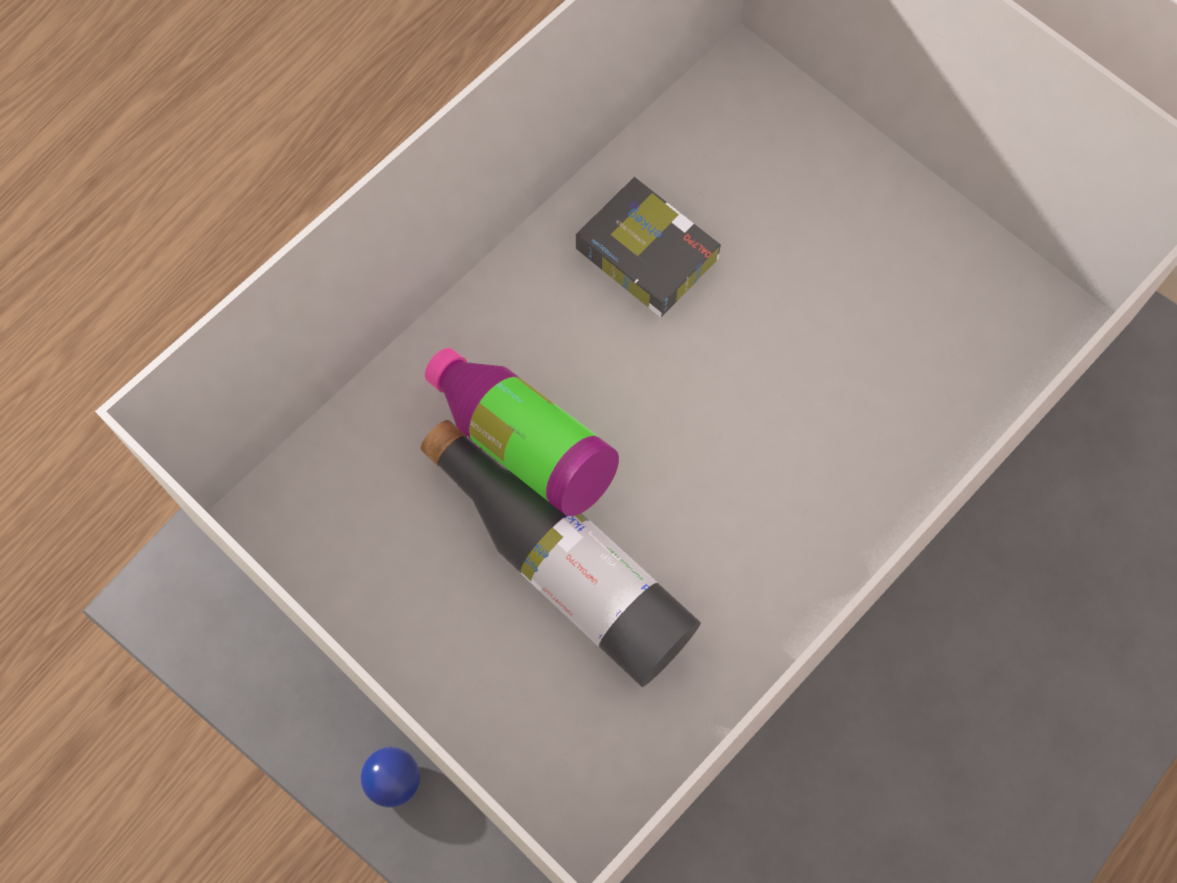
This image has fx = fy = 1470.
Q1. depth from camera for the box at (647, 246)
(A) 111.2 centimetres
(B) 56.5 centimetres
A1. A

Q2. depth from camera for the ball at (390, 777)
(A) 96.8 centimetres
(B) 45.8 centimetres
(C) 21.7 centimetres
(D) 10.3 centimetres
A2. A

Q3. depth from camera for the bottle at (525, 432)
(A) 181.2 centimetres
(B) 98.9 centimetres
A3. B

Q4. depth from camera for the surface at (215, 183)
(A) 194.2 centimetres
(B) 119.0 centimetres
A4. A

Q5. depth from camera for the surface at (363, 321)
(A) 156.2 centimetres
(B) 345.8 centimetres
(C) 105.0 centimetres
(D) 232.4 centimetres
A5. C

